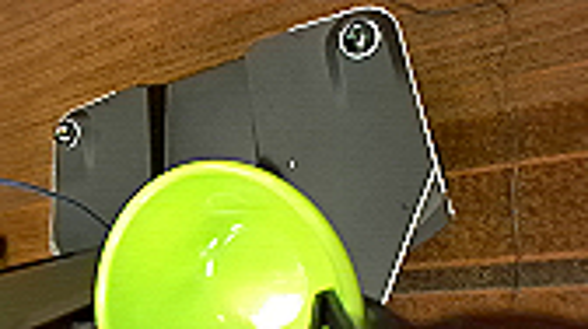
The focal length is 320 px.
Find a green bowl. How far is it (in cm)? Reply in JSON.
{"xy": [222, 253], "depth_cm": 16.1}
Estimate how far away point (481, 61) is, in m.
0.57
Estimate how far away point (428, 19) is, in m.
0.56
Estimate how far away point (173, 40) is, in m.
0.81
